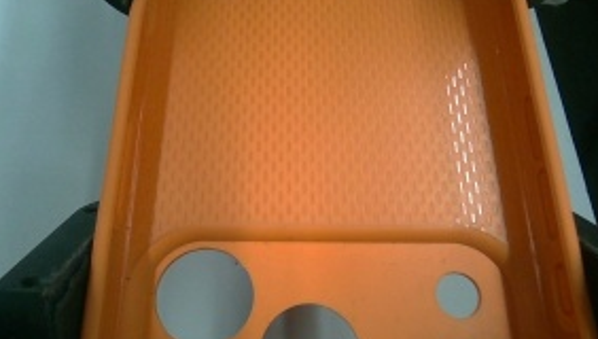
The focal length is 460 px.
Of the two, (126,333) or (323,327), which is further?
(323,327)

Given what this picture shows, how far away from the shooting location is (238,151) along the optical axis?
3.19 inches

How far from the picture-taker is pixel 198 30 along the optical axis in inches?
3.55

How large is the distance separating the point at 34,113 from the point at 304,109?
0.131 metres

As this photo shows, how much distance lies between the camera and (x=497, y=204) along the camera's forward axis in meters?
0.081

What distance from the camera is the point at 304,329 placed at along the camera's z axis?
5.94 inches

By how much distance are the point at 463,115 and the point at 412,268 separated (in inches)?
1.24

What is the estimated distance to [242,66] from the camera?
0.288 ft

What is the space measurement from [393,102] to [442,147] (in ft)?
0.040

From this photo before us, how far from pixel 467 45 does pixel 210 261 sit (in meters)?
0.106

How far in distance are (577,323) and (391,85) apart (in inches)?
1.94

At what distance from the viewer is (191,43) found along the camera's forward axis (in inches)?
3.50

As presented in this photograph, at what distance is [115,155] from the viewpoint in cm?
7.1

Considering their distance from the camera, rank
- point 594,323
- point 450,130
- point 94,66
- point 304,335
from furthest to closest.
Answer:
point 94,66 > point 304,335 > point 450,130 > point 594,323

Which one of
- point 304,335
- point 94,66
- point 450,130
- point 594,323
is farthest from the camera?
point 94,66

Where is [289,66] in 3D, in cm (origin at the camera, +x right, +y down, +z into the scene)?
(-0.2, -2.0, 8.9)

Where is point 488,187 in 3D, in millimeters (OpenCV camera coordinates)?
(33, 3, 83)

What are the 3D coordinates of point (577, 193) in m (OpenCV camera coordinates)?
(0.105, 0.009, 0.178)

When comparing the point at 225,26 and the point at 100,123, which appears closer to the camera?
the point at 225,26

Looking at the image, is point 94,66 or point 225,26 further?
point 94,66

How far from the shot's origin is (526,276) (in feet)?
0.247

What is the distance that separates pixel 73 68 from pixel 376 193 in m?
0.147

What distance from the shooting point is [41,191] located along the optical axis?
159mm
